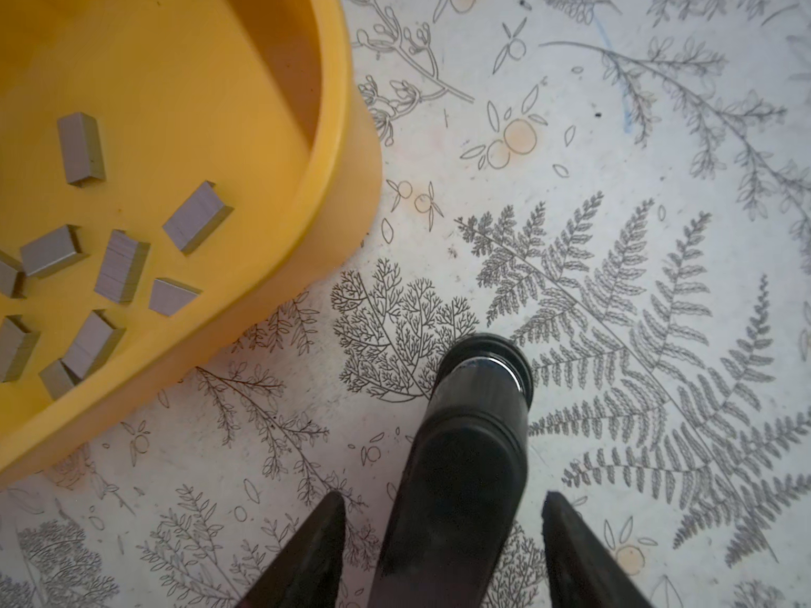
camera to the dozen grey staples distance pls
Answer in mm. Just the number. 148
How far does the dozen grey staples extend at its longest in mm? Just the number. 27
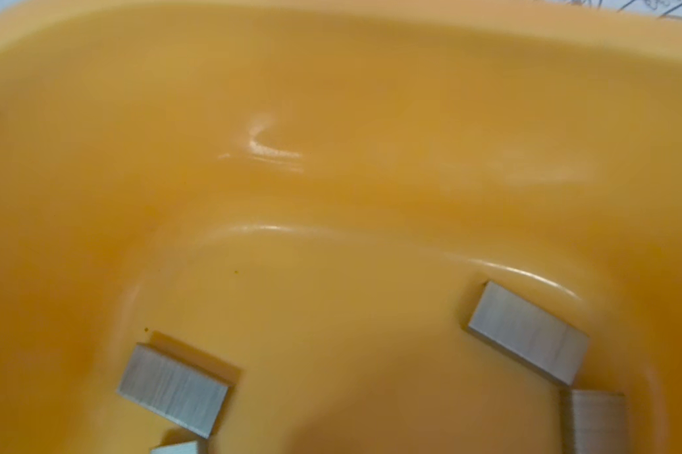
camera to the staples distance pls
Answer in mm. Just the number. 109
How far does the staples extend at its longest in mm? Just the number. 26
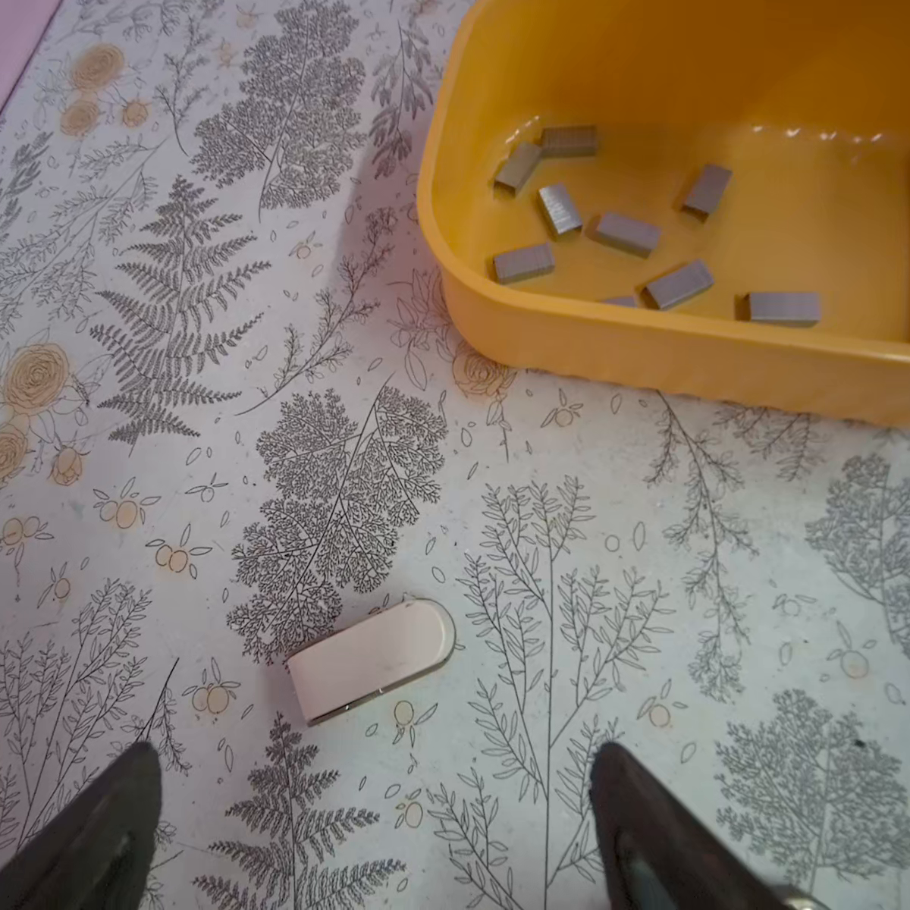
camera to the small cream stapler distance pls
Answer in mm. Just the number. 178
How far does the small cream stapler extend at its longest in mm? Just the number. 63
